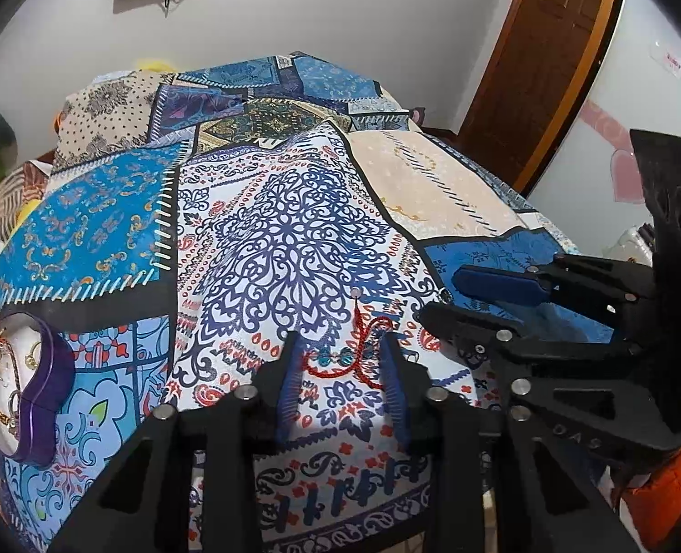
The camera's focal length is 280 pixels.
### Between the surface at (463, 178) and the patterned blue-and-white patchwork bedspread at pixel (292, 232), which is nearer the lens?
the patterned blue-and-white patchwork bedspread at pixel (292, 232)

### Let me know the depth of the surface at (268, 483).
7.8 centimeters

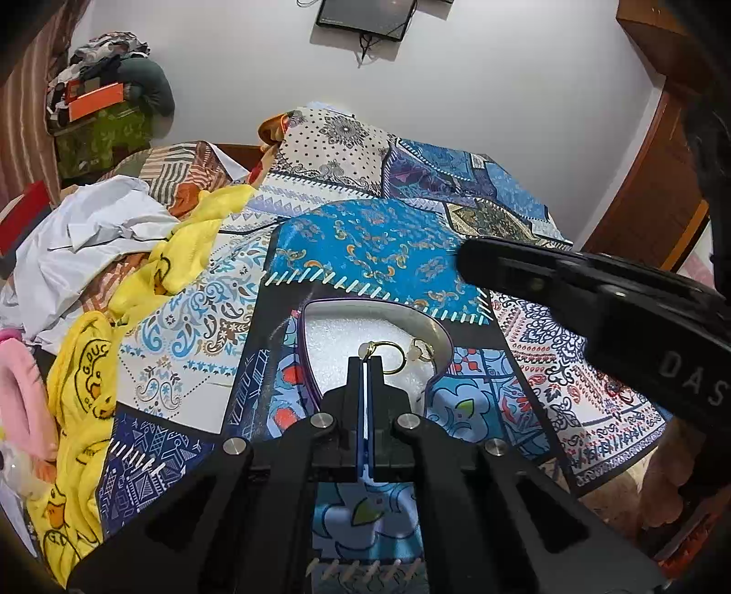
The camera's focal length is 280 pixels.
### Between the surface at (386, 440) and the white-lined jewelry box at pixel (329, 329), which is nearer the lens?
the surface at (386, 440)

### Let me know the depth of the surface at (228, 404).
16.1 centimeters

